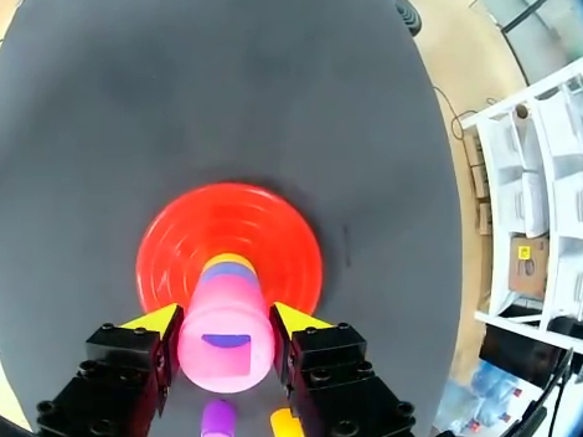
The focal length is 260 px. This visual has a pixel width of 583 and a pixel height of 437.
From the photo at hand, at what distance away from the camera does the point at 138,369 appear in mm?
60

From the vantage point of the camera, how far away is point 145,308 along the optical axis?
0.20 meters

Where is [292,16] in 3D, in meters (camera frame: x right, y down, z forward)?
(0.016, -0.250, 0.258)

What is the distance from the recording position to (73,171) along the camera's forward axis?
0.20 meters

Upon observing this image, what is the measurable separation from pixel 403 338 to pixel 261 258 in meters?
0.21

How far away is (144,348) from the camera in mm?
64

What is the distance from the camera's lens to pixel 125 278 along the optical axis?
0.702 feet

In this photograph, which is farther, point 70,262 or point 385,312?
point 385,312

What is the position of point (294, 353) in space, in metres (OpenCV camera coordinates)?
(0.003, 0.044, 0.079)

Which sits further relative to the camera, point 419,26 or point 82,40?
point 419,26

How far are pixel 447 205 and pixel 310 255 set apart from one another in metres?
0.20

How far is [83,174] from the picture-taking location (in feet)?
0.68

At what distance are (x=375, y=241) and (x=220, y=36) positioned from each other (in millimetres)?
283

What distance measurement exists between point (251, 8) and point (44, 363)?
0.53 m

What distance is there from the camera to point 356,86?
270mm

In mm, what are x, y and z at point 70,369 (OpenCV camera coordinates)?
(-249, 189, 189)

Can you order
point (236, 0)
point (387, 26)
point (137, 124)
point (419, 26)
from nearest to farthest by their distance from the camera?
point (137, 124) → point (236, 0) → point (387, 26) → point (419, 26)

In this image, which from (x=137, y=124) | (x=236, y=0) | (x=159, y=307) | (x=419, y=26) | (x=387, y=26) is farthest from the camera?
(x=419, y=26)

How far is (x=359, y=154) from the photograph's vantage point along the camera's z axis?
266 millimetres

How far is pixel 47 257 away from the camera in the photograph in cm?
19.3

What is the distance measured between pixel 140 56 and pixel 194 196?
188 millimetres

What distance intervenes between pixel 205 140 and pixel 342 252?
0.17 meters
